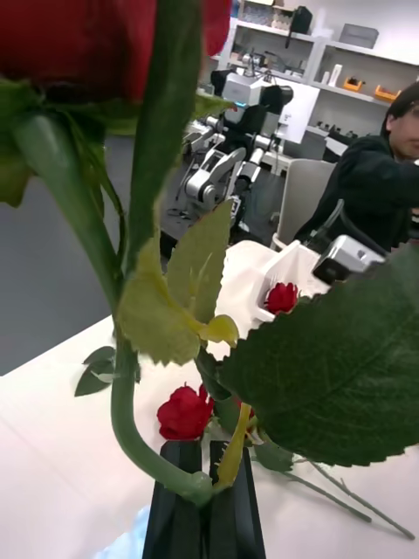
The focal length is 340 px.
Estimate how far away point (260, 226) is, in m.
2.905
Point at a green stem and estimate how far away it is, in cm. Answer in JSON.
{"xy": [344, 487], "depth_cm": 47.5}
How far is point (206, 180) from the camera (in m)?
2.106
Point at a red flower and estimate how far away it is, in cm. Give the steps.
Position in the image: (185, 414)
Opposite edges: (157, 412), (211, 412)
Apparent span = 211 - 157 = 54 px
True span ~ 7.2 cm
Depth = focal length * true span / apparent span = 340 * 7.2 / 54 = 45.3 cm
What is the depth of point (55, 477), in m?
0.400
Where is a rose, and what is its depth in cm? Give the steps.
Position in the image: (281, 298)
Opposite edges: (266, 298), (296, 298)
Apparent span = 296 - 266 = 30 px
True span ~ 6.6 cm
Depth = focal length * true span / apparent span = 340 * 6.6 / 30 = 74.8 cm
